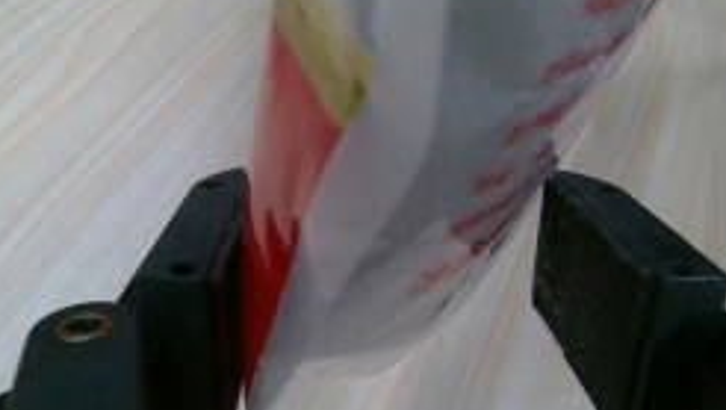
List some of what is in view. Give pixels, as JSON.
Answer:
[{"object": "clear plastic bag", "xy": [429, 134]}]

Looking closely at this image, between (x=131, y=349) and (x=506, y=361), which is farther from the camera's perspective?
(x=506, y=361)

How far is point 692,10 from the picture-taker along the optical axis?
343 mm

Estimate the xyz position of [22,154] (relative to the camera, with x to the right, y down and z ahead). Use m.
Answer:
(-0.115, -0.017, 0.215)

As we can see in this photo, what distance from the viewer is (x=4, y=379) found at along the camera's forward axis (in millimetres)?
169

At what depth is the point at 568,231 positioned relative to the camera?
10.0 centimetres

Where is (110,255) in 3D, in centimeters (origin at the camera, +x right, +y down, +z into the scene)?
(-7.8, 1.6, 19.8)

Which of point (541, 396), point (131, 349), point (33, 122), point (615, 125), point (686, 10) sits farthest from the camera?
point (686, 10)

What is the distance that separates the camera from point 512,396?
191 mm

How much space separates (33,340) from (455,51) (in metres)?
0.056

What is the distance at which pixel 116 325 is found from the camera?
0.073m

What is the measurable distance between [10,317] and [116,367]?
13.7cm

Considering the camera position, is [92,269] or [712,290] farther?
[92,269]

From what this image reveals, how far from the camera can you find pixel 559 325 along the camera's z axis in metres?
0.106

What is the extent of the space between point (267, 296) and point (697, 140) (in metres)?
0.253

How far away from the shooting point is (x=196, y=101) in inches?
9.58

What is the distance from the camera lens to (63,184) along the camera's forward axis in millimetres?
210

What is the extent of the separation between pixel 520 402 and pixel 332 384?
0.057 metres
